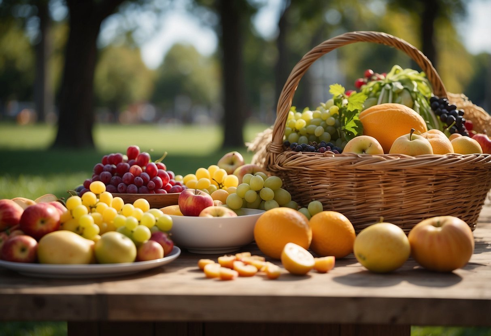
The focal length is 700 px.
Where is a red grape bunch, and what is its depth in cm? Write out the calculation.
Pixel: (132, 174)
Edge pixels: (93, 171), (181, 182)
Apparent size = sqrt((181 - 93)^2 + (182 - 171)^2) = 89 px
Real size ≈ 15.0 cm
Depth = focal length * real size / apparent size = 700 * 15.0 / 89 = 118.0 cm
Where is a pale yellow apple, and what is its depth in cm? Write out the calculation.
Pixel: (65, 248)
Edge pixels: (38, 246), (93, 250)
Apparent size = sqrt((93 - 38)^2 + (250 - 246)^2) = 55 px
Real size ≈ 6.9 cm
Depth = focal length * real size / apparent size = 700 * 6.9 / 55 = 87.8 cm
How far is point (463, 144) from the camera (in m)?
1.104
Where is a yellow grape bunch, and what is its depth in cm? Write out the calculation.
Pixel: (112, 216)
Edge pixels: (68, 210), (171, 223)
Apparent size = sqrt((171 - 68)^2 + (223 - 210)^2) = 104 px
Real size ≈ 14.1 cm
Depth = focal length * real size / apparent size = 700 * 14.1 / 104 = 94.9 cm
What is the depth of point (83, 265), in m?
0.847
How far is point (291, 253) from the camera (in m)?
0.894
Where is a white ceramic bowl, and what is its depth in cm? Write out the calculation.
Pixel: (214, 232)
Edge pixels: (172, 236), (253, 228)
Apparent size = sqrt((253 - 172)^2 + (236 - 228)^2) = 81 px
Real size ≈ 11.4 cm
Depth = focal length * real size / apparent size = 700 * 11.4 / 81 = 98.5 cm
